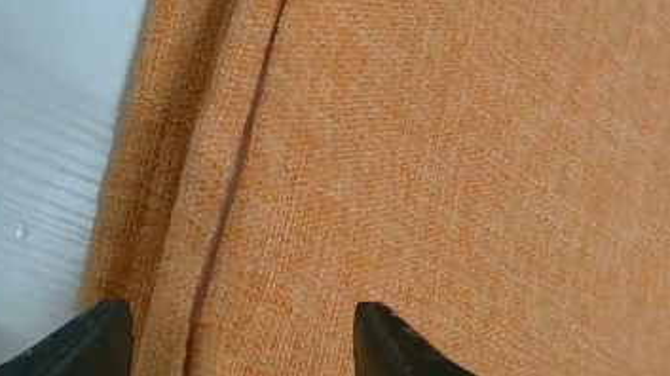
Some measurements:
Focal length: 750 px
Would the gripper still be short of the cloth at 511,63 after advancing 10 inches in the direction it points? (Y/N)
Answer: N.
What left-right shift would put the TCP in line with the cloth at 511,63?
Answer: Right: 8.8 centimeters.
